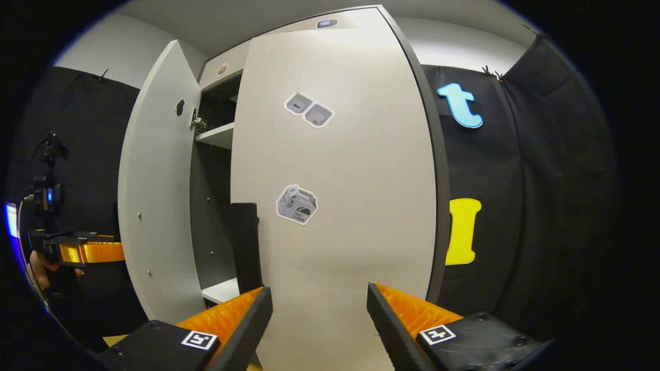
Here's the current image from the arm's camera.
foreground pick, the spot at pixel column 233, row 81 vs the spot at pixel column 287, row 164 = spot at pixel column 287, row 164
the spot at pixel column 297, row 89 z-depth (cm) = 29.6
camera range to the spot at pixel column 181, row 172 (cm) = 39.3
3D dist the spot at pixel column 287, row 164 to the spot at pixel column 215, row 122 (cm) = 38.2
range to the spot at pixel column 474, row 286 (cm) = 63.8
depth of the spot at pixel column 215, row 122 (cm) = 50.0
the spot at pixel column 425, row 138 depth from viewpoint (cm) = 23.8
